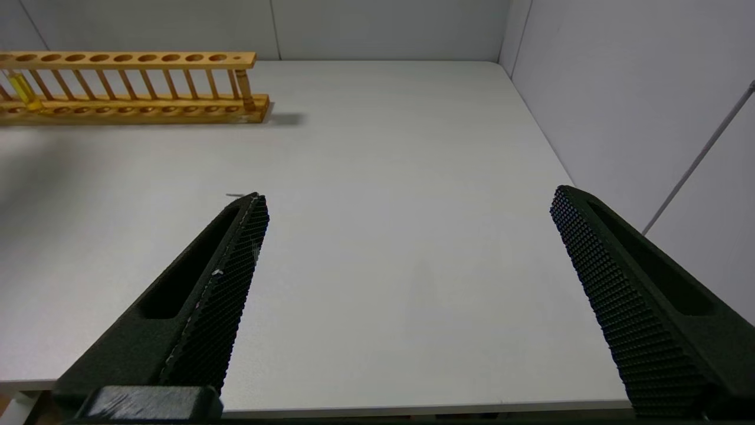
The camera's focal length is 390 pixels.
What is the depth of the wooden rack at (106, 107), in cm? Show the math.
Physical size ≈ 9.4 cm
Edge pixels: (134, 52), (134, 123)
Size in the image = 123 − 52 = 71 px
Depth = focal length × physical size / size in the image = 390 × 9.4 / 71 = 51.6 cm
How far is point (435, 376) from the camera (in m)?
0.267
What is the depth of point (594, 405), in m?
0.276
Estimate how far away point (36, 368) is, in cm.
22.3
